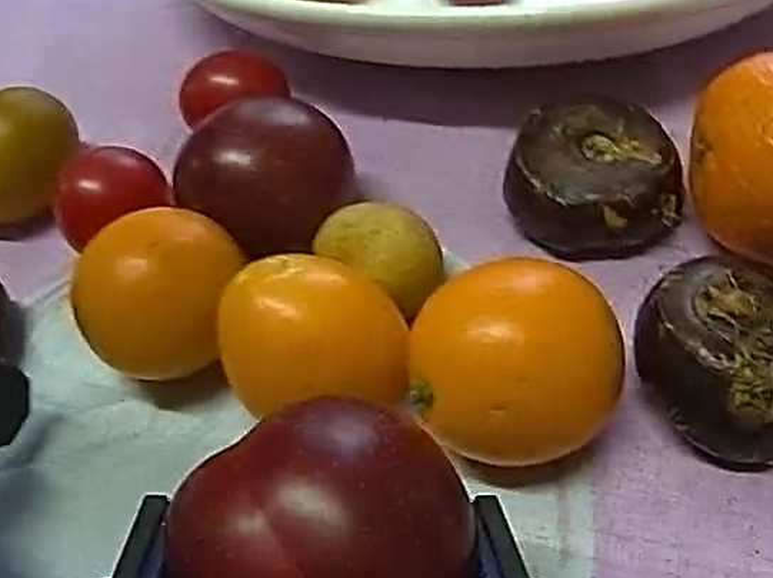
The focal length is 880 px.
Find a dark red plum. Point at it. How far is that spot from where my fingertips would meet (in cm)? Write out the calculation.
Where the fingertips would meet: pixel (331, 541), depth ≈ 12.9 cm
Dark red plum: pixel (327, 548), depth ≈ 9.7 cm
Ahead = object depth − fingertip depth = 9.7 − 12.9 = -3.2 cm
Right of the fingertips ≈ -0.1 cm
Down from the fingertips ≈ -0.8 cm
Distance = √(ahead² + right² + down²) = √((-3.2)² + (-0.1)² + (-0.8)²) = 3.3 cm
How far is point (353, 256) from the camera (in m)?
0.18
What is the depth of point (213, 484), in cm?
10.8
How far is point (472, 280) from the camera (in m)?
0.15
